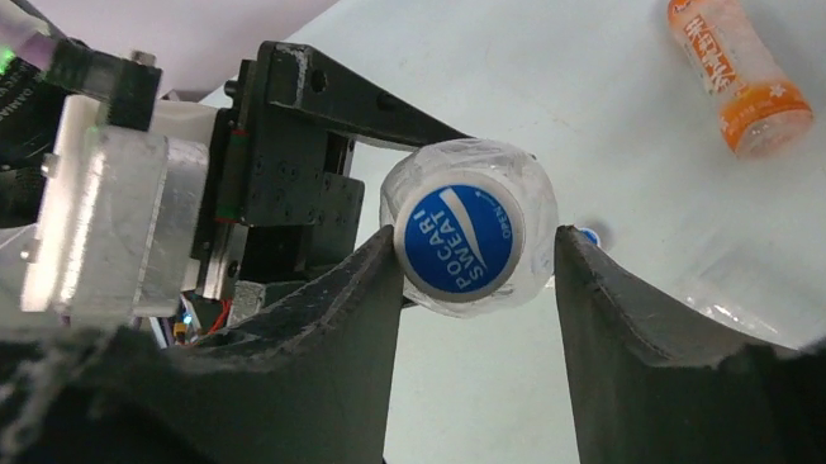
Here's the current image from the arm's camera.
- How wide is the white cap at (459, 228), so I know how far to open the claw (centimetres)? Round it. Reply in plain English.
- My estimate is 3 cm.
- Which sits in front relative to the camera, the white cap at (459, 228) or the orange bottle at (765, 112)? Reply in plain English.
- The white cap is closer to the camera.
